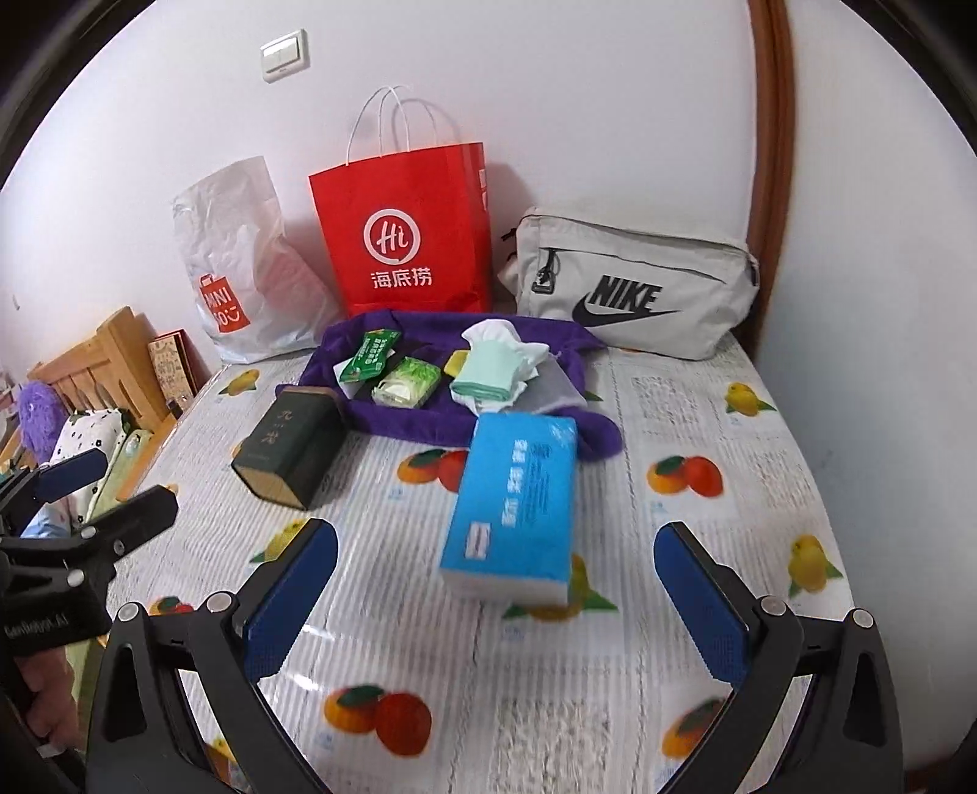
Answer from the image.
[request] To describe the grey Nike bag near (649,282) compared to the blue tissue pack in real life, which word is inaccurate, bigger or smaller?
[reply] smaller
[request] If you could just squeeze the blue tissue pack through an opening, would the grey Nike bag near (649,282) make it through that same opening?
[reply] no
